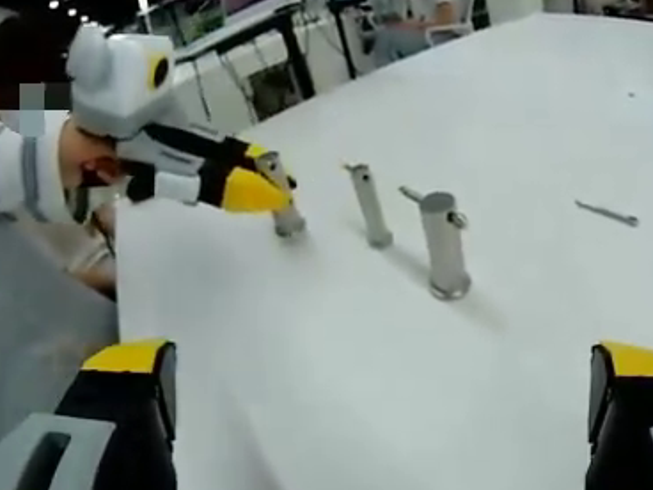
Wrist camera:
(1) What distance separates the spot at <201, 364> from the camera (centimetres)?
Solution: 23.7 cm
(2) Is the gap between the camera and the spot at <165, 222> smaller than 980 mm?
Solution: yes
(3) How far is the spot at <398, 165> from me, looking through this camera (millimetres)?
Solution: 357 mm
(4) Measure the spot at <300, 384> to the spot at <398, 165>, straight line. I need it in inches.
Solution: 9.3 in
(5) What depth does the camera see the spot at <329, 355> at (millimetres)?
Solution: 215 mm
